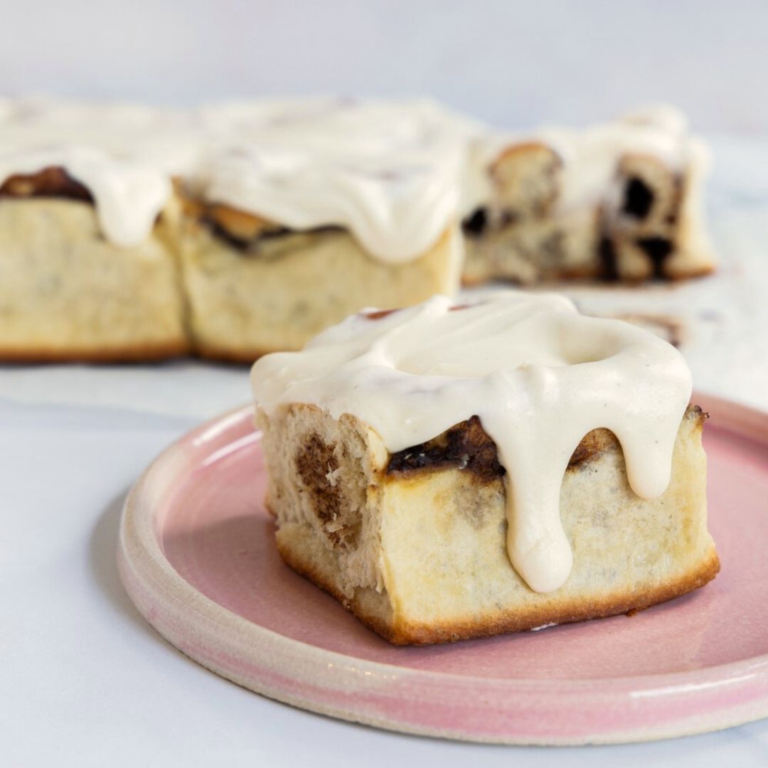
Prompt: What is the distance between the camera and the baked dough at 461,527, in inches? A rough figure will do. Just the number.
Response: 13

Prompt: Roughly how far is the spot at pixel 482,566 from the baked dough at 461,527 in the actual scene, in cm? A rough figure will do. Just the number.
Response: 1

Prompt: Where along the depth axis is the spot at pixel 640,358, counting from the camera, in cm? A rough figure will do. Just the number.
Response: 34

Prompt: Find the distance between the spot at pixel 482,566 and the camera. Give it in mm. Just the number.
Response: 337

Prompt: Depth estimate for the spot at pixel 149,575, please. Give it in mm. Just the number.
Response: 346

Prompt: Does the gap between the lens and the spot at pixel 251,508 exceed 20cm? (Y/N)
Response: Y

